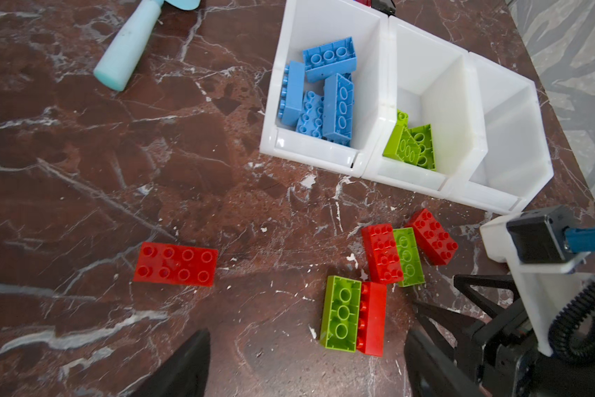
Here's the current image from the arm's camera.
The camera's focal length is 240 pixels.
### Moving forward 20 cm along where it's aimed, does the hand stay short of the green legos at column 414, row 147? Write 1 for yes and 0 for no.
1

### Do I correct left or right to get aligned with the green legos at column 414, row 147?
Right.

